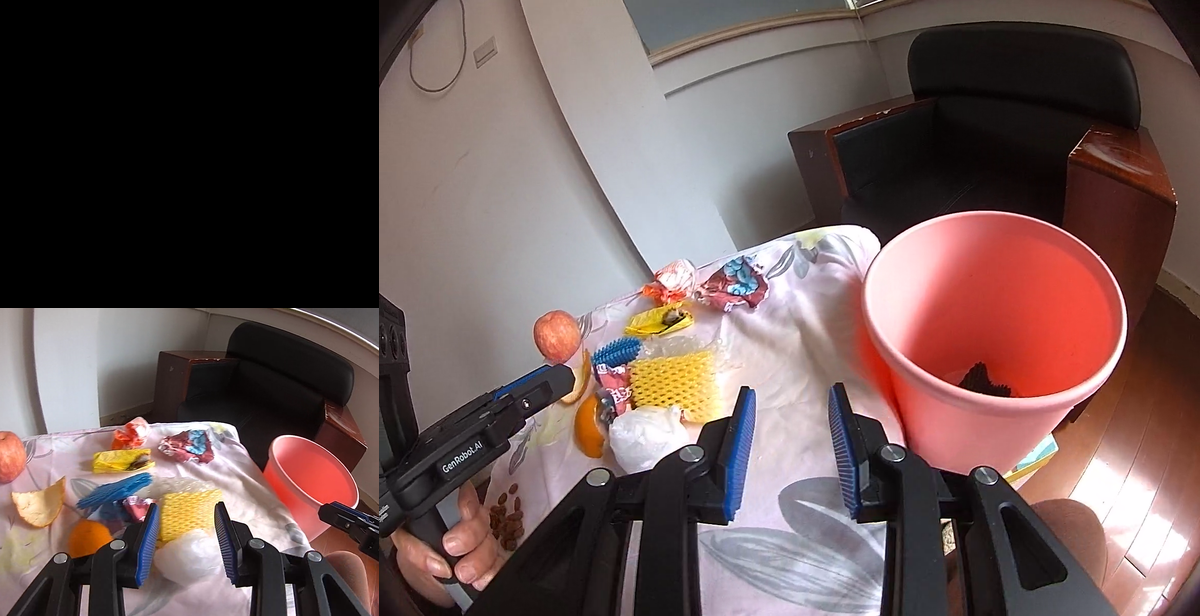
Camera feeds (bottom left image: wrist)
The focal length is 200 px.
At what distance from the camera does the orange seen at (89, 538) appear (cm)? The depth is 17.2 cm.
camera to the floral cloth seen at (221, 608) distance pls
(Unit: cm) The camera is 16.2 cm from the floral cloth seen at (221, 608).
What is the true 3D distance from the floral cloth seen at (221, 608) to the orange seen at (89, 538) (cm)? It's about 15.9 cm.
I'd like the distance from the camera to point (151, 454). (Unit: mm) I'd say 328 mm.
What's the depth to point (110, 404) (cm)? 114.8 cm, roughly.
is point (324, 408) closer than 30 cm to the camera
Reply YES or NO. NO.
